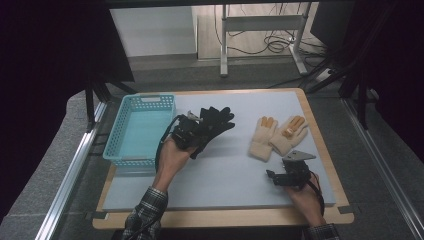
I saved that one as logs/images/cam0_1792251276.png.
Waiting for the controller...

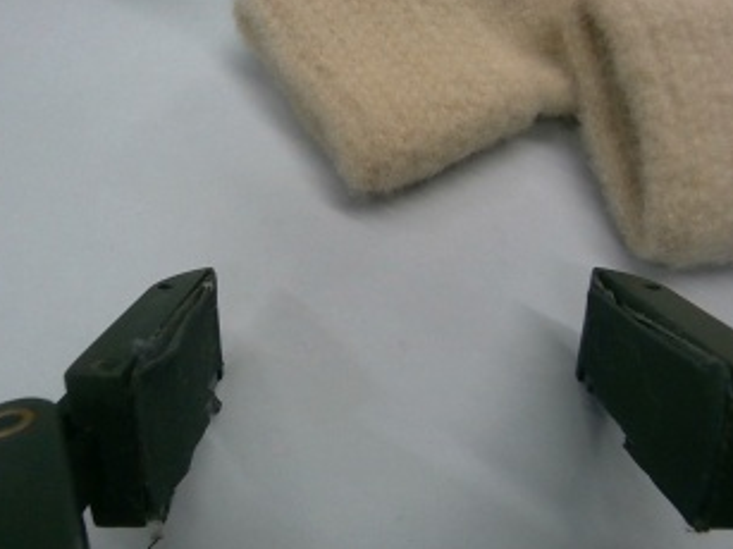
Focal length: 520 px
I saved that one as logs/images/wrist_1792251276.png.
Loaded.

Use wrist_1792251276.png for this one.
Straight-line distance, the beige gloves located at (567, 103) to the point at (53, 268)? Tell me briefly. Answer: Looks like 0.13 m.
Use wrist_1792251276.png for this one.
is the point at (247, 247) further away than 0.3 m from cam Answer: nope
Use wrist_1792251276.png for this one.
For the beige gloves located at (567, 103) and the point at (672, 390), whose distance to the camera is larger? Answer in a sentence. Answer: The beige gloves located at (567, 103) are farther.
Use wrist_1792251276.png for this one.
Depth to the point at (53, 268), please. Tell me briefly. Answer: 0.12 m from the camera.
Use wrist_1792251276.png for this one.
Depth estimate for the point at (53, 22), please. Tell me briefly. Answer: Around 0.16 m.
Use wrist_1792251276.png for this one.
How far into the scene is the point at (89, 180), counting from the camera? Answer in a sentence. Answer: Its depth is about 0.13 m.
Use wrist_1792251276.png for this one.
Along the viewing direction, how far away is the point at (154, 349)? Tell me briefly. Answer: Close to 0.07 m.
